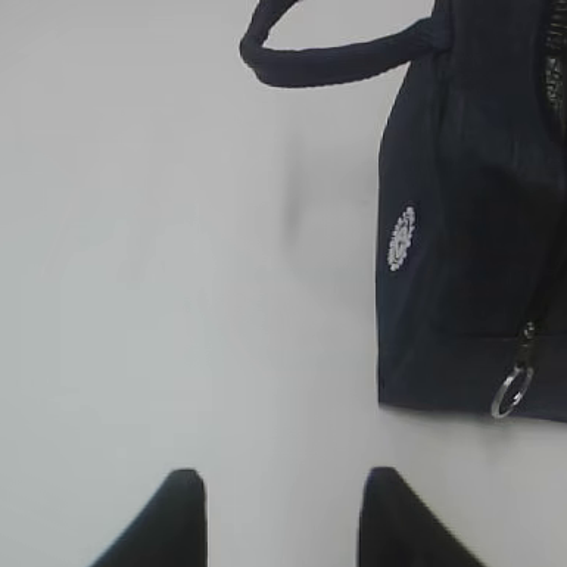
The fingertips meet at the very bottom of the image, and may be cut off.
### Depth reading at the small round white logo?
15.7 inches

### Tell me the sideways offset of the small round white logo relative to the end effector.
2.7 inches to the right

